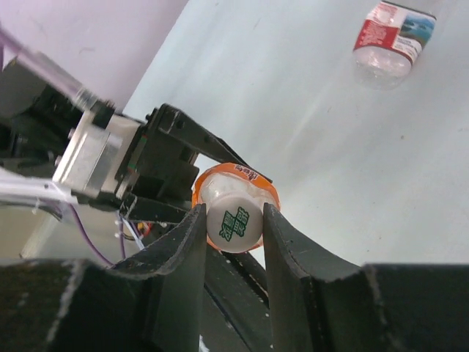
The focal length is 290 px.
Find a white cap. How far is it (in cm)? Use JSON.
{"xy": [235, 219], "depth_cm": 14.1}
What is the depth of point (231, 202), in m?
0.14
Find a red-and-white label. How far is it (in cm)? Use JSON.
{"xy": [393, 27], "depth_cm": 33.8}
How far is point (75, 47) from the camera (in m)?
0.64
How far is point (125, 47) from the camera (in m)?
0.70
